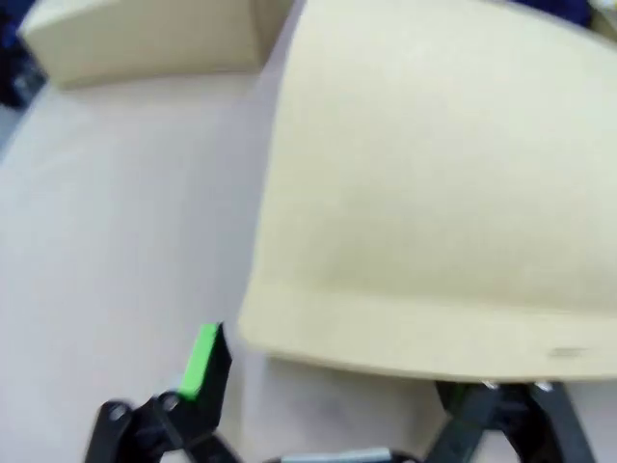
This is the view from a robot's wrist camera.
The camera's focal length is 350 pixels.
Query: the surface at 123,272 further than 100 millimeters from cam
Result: yep
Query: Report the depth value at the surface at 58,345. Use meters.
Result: roughly 0.180 meters
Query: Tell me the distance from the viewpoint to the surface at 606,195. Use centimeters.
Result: roughly 10.8 centimeters
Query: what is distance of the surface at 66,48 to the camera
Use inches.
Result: roughly 9.1 inches
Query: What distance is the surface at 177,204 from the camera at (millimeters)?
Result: roughly 214 millimeters
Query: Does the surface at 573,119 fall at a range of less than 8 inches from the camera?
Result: yep
